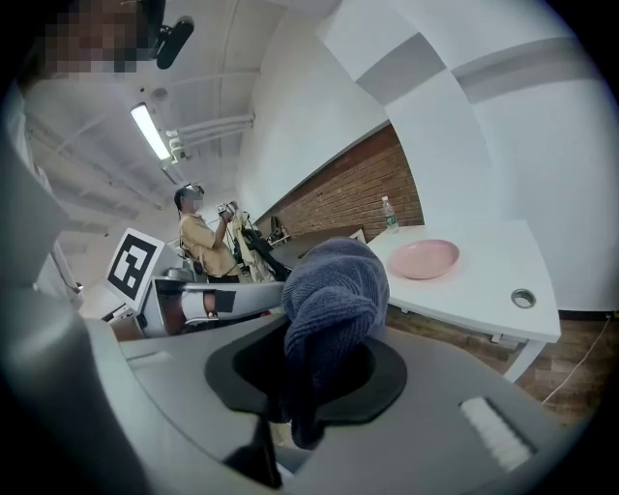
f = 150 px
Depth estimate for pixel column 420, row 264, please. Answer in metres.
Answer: 0.449 metres
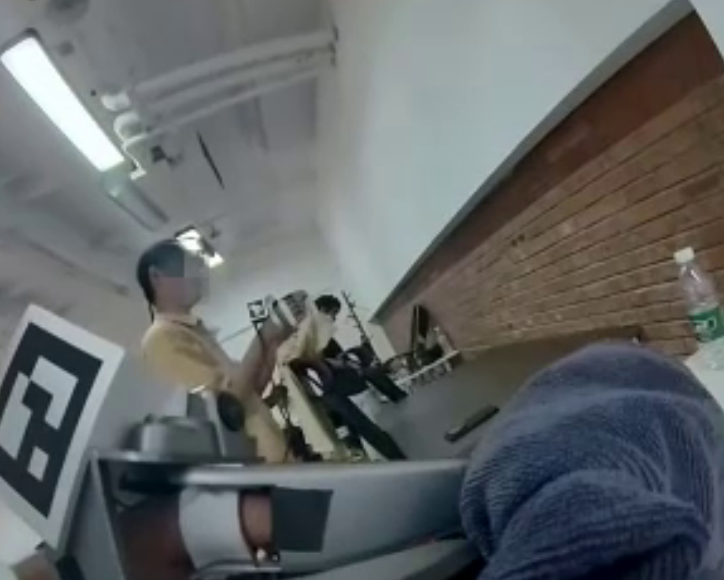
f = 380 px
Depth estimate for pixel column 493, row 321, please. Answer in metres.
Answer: 2.025 metres
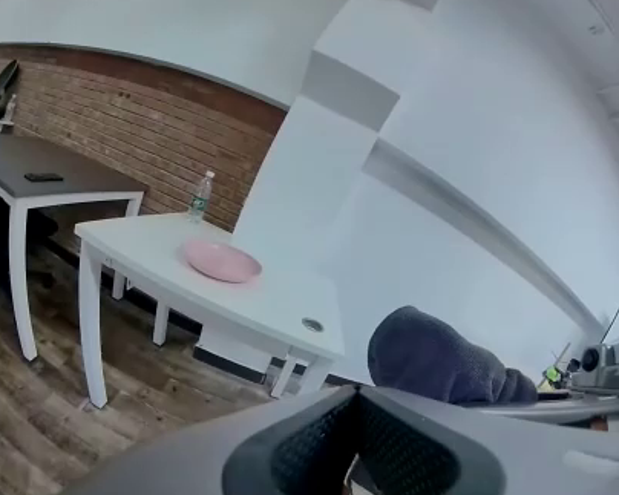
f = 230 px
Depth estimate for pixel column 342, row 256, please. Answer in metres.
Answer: 1.307 metres
